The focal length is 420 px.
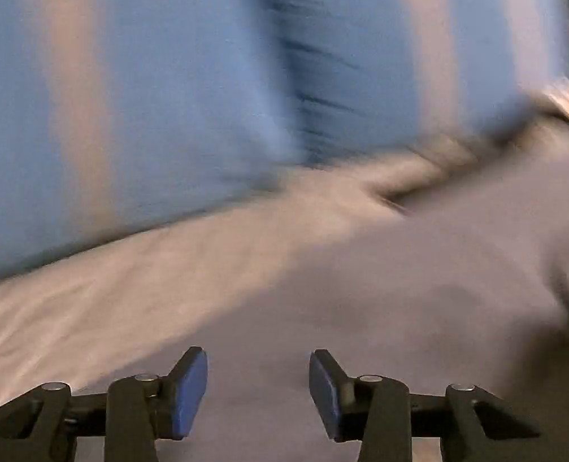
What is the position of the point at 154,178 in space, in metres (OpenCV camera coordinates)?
(-0.112, -0.047, 0.353)

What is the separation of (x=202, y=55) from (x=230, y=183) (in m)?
0.122

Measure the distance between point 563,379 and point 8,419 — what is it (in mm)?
269

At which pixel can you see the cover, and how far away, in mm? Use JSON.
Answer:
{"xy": [62, 305], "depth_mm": 284}

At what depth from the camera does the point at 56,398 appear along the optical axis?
8.5 centimetres

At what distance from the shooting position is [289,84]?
408 millimetres

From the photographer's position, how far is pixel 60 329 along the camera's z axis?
0.266 metres

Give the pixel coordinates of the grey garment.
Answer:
(429, 288)

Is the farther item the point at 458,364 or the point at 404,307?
the point at 404,307

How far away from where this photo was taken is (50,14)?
0.264 m

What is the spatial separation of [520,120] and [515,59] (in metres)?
0.088

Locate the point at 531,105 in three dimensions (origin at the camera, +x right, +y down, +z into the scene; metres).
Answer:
(0.371, -0.192, 0.533)

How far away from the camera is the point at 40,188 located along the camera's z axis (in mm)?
300

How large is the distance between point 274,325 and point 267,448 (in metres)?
0.081

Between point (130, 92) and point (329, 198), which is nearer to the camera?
point (130, 92)

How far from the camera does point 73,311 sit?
28.0cm

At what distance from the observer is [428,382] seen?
0.710 feet

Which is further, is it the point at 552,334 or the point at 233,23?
the point at 233,23

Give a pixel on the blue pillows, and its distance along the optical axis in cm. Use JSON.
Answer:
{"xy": [90, 79], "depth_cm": 29.4}

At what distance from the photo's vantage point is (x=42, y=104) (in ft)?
0.911
